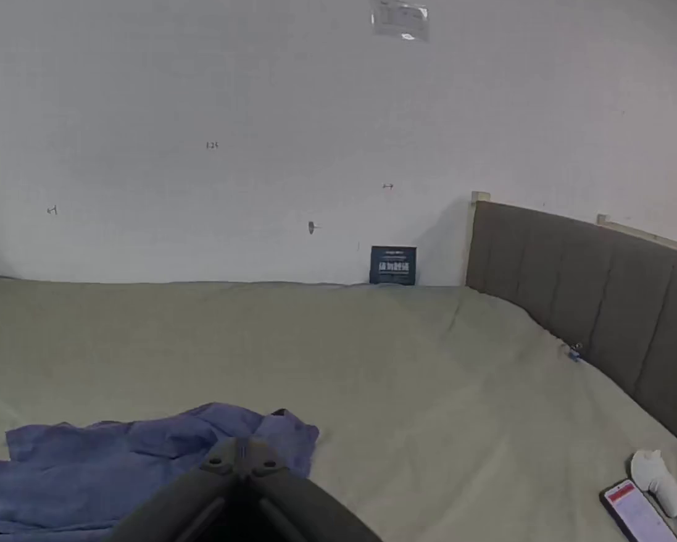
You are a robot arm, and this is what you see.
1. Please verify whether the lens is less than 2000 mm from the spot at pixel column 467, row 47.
yes
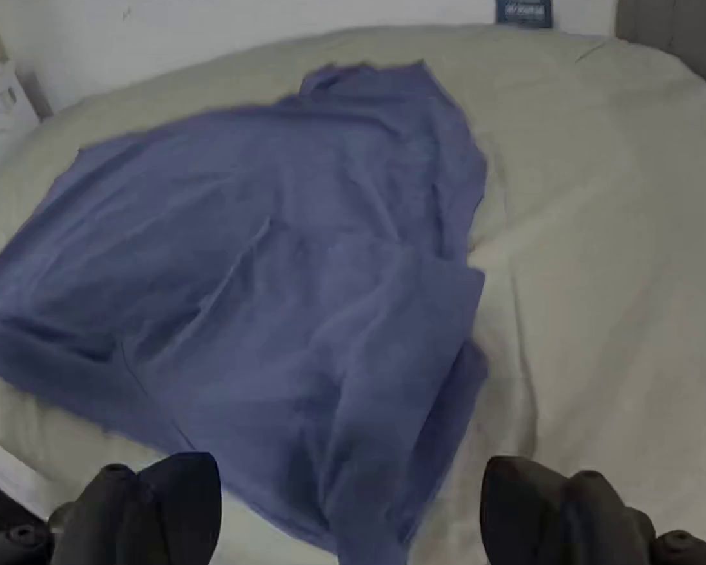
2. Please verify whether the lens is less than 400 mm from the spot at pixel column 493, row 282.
yes
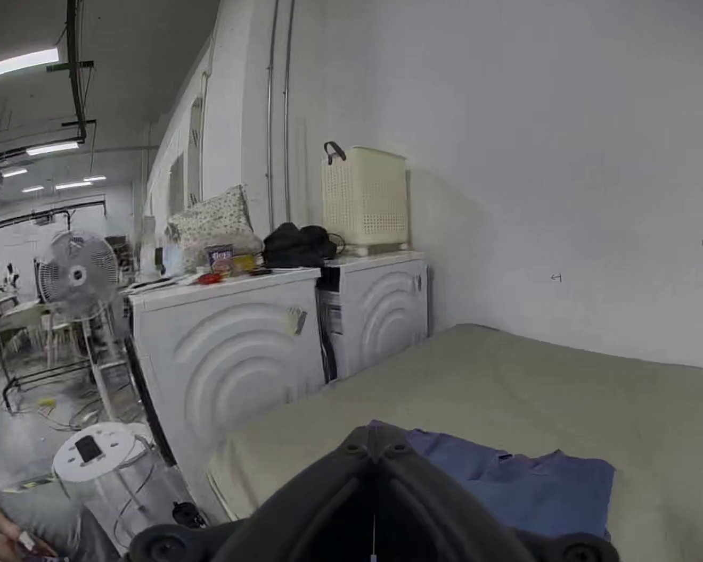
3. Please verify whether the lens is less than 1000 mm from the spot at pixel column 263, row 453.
yes
